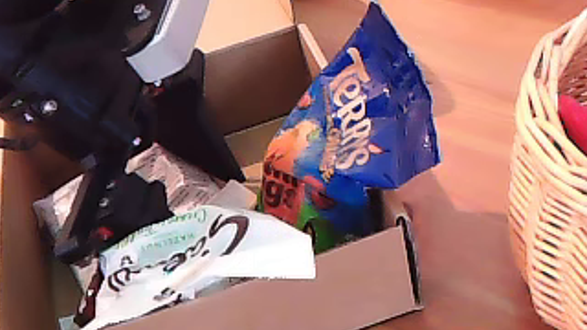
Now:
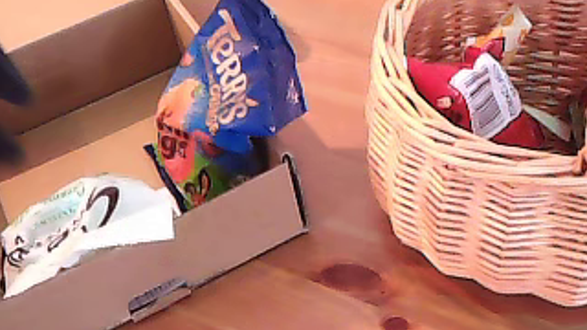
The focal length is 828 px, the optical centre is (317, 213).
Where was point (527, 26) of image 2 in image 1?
out of view
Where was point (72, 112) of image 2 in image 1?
hidden
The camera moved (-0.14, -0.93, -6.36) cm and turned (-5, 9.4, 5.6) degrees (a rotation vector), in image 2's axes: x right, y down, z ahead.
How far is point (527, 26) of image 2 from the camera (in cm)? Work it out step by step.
In image 1: out of view, so can't triangulate
Depth by eye ≈ 48.3 cm
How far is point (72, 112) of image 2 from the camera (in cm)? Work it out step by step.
In image 1: hidden, so can't triangulate
Depth by eye ≈ 60.5 cm
